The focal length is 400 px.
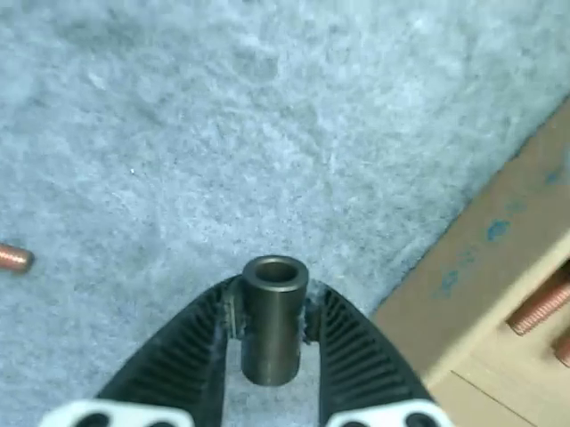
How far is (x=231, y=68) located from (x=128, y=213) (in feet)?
0.22

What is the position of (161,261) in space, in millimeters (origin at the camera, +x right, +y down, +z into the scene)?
(-53, 19, 161)

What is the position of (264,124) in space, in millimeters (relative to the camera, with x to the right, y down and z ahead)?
(-11, -32, 144)

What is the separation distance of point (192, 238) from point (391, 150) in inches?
3.28

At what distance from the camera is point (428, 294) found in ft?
0.47

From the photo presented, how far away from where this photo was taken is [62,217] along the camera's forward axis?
155mm

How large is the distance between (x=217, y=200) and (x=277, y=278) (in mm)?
44

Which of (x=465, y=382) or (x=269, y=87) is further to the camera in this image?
(x=465, y=382)

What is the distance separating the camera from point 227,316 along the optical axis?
111mm

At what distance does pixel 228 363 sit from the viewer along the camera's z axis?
177 mm

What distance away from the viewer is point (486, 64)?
0.14 metres

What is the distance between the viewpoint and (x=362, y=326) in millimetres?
103

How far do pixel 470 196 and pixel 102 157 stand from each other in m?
0.14

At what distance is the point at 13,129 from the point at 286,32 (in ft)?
0.34

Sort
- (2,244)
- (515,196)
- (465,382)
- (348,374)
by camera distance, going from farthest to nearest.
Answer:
(465,382) → (2,244) → (515,196) → (348,374)

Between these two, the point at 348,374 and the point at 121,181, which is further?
the point at 121,181

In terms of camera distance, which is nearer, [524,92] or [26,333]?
[524,92]

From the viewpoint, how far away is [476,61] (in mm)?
138

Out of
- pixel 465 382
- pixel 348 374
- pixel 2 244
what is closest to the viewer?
pixel 348 374

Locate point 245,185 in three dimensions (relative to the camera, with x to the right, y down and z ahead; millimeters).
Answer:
(-19, -11, 151)

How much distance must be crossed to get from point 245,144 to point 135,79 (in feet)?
0.14

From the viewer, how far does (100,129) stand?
0.473 feet

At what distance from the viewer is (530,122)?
0.15 meters
